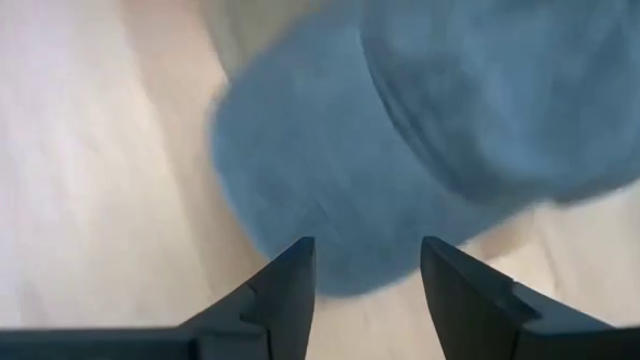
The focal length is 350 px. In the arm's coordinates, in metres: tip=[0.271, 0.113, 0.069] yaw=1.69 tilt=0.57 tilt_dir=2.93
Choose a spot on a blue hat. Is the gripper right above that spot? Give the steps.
Blue hat: pixel (432, 141)
Spot straight below the gripper: (351, 254)
Gap right in the picture ≈ 0.027 m
Gap up in the picture ≈ 0.042 m
Picture right, in the arm's axes = (cos(yaw), sin(yaw)) = (cos(1.69), sin(1.69)) = (-0.119, 0.993)
Picture up, in the arm's axes = (-sin(yaw), cos(yaw)) = (-0.993, -0.119)
Move = gap right × picture right + gap up × picture up = 0.027 × (-0.119, 0.993) + 0.042 × (-0.993, -0.119) = (-0.045, 0.022) m
Goal = tip + move = (0.271, 0.113) + (-0.045, 0.022) = (0.226, 0.135) m
Distance to move = √((-0.045)² + 0.022²) = 0.050 m
Lined up (within 0.02 m)? 0.050 ≥ 0.02, so no
